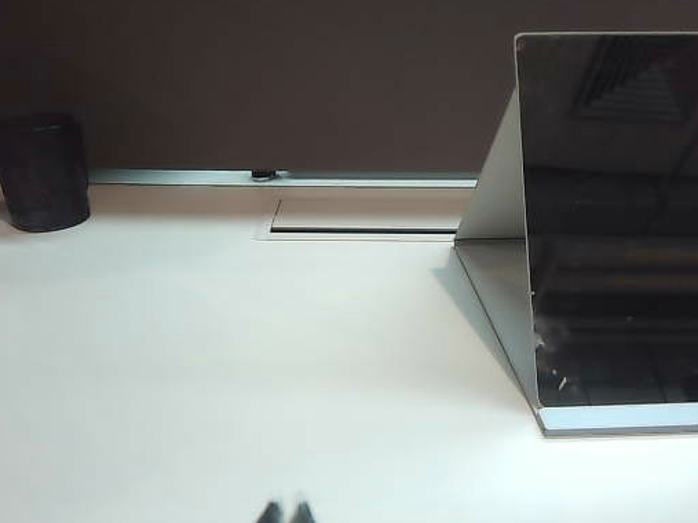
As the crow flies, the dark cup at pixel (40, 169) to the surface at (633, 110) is 49.4cm.
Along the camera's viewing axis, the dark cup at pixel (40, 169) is 57.8cm out.
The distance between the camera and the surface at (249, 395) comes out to 37.6cm.
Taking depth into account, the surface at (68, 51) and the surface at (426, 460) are 55.9cm apart.
